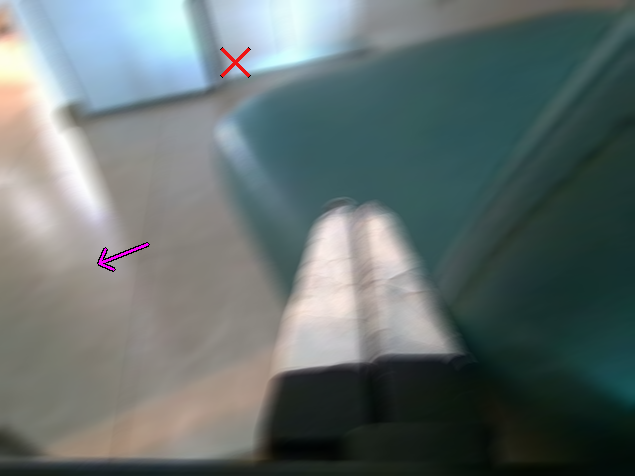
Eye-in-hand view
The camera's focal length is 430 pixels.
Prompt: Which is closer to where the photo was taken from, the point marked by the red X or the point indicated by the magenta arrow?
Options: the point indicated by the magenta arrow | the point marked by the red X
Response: the point indicated by the magenta arrow

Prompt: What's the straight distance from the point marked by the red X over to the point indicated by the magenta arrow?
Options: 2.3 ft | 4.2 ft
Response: 4.2 ft

